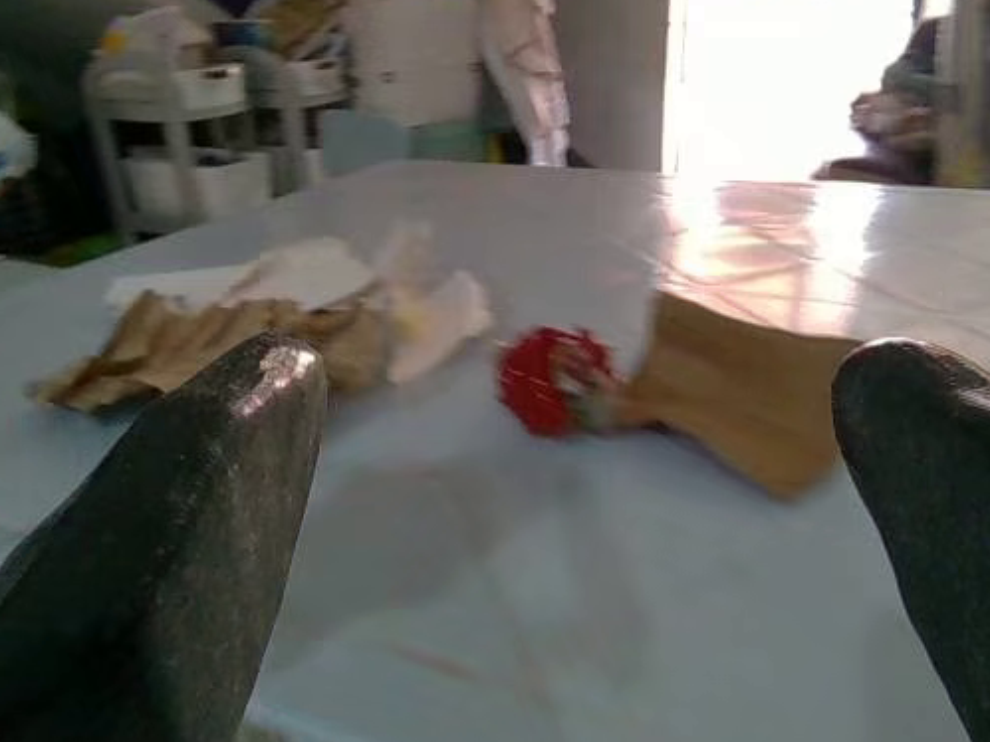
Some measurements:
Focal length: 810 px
the red scrap breadth (centimeters):
5
lens-to-brown bag distance (centimeters):
35
the red scrap depth estimate (centimeters):
33
